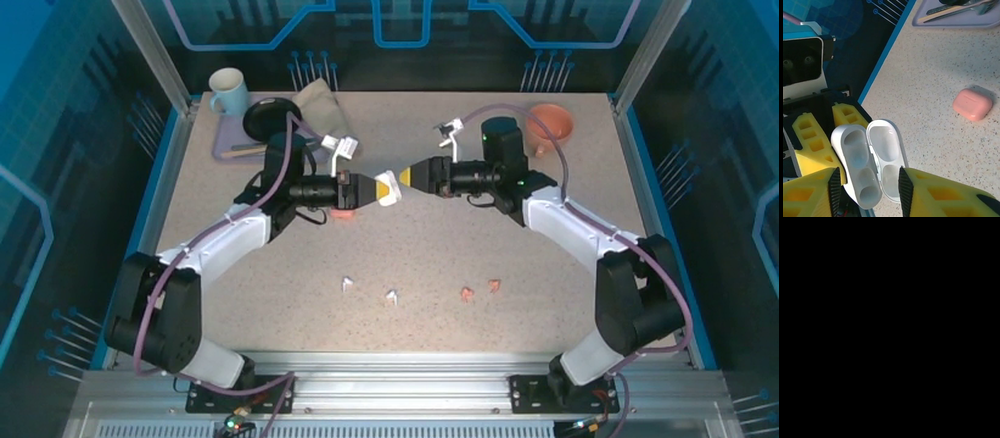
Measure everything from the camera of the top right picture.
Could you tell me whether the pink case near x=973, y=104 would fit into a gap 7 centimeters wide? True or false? true
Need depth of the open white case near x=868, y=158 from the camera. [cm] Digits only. 11.8
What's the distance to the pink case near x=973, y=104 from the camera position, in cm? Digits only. 27.9
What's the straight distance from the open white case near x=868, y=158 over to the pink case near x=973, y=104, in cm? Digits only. 23.7
